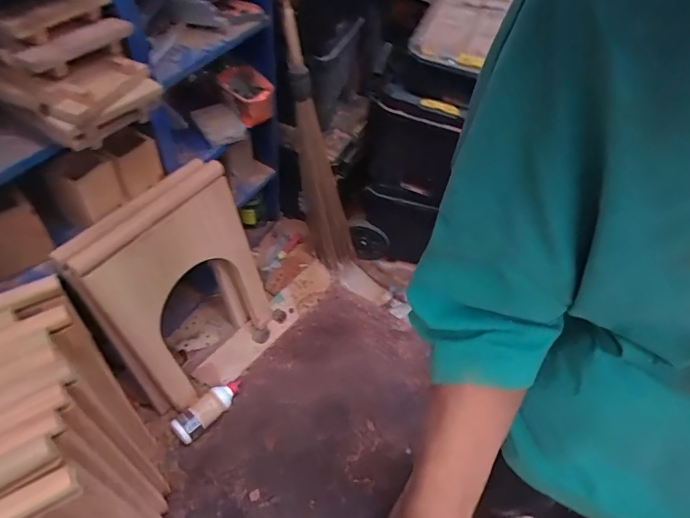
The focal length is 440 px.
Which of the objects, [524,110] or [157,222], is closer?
[524,110]

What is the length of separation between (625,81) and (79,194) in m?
0.903

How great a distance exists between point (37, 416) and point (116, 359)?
0.479 m

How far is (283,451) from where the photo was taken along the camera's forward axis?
1.162 meters

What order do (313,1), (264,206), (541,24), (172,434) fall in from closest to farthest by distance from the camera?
(541,24) < (313,1) < (172,434) < (264,206)

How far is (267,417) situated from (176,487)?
0.878 feet

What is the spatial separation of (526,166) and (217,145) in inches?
39.76

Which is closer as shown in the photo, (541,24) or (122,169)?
(541,24)

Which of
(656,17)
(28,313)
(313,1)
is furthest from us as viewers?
(313,1)

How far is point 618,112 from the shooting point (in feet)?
0.581

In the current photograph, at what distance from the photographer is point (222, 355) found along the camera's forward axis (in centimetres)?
128.6

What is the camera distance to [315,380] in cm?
126.7

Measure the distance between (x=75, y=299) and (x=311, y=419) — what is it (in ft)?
2.146

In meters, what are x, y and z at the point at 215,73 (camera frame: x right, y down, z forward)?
(-0.317, -0.453, 1.080)

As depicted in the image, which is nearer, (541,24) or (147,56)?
(541,24)

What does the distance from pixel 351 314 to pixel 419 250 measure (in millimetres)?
342

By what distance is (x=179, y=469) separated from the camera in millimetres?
1073

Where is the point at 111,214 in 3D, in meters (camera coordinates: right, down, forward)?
(-0.457, -0.087, 0.866)

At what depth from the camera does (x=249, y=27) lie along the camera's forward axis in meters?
0.985

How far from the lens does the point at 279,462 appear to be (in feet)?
3.736

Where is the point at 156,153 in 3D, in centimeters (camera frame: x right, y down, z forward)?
(-39.6, -22.3, 93.1)

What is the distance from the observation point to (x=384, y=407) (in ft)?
4.043

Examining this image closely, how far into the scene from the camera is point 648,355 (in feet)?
1.030
